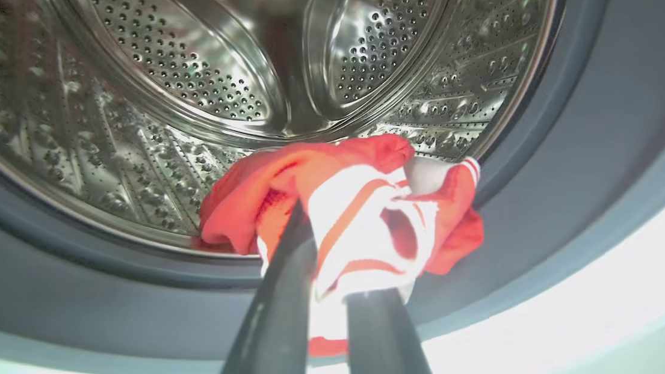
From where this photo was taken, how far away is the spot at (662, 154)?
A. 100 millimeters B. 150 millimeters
A.

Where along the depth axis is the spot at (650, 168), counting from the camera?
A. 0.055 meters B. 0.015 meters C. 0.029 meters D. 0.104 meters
D.

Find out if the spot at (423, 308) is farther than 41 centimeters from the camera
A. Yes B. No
B.

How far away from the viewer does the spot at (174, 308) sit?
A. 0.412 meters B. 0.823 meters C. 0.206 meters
C.

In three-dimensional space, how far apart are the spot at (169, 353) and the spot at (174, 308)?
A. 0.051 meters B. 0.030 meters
B.

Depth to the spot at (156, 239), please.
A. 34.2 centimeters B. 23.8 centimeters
B.

